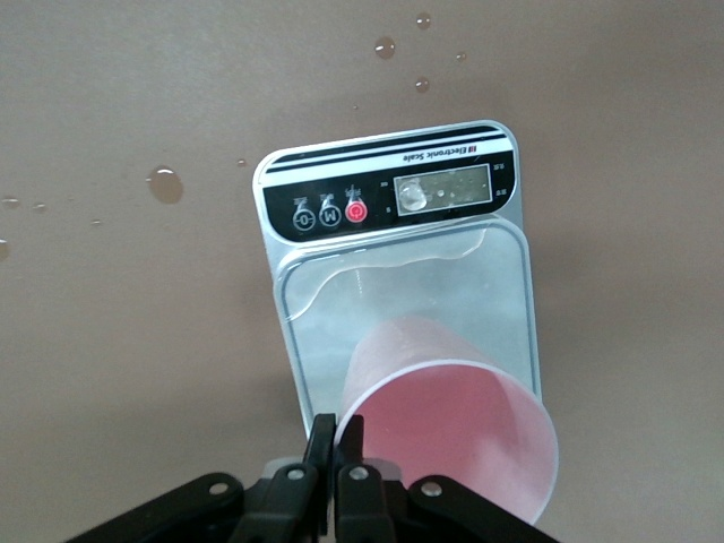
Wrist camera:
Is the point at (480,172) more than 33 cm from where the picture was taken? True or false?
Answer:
False.
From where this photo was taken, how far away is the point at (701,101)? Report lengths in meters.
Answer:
0.268 m.
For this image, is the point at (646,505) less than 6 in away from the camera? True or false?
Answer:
False.
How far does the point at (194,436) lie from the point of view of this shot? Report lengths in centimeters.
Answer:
29.2 cm.
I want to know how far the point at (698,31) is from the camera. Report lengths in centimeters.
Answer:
25.8 cm.
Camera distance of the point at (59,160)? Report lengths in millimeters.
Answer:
242 mm.
